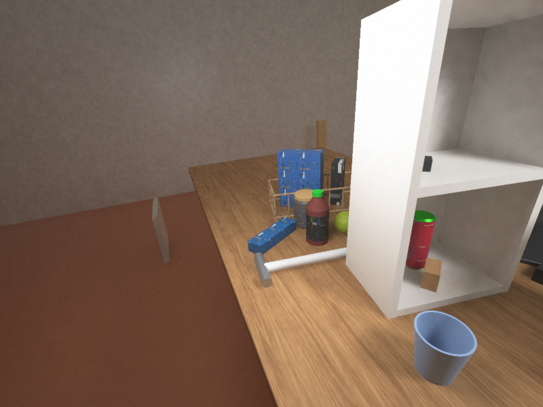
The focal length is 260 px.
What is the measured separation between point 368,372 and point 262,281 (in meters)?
0.273

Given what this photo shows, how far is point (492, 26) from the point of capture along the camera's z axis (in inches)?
19.60

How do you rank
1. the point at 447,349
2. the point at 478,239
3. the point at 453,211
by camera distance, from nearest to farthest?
the point at 447,349
the point at 478,239
the point at 453,211

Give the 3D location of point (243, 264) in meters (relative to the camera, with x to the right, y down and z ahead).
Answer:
(-0.076, 0.164, 0.701)

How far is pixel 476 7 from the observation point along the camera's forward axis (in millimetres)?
355

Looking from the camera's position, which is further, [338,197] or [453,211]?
[338,197]

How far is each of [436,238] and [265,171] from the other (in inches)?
37.72

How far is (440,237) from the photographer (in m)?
0.696

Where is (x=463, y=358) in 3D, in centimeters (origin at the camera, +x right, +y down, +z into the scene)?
(26.2, 21.1, 35.2)

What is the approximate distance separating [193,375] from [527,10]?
174.1 centimetres

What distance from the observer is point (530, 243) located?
2.251ft

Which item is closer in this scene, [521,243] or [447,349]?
[447,349]

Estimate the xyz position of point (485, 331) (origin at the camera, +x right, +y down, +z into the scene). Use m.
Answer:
(0.391, 0.233, 0.472)

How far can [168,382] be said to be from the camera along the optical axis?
134.0 cm

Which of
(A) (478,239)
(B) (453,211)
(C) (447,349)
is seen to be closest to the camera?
(C) (447,349)

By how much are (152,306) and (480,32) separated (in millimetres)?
2118

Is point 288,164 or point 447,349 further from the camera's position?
point 288,164

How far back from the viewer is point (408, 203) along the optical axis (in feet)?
1.344

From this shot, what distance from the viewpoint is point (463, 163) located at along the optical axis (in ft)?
1.637

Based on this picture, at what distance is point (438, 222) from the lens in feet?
2.237

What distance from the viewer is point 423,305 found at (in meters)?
0.517

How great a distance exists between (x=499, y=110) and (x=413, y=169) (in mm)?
293

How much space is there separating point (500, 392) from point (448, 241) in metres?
0.362
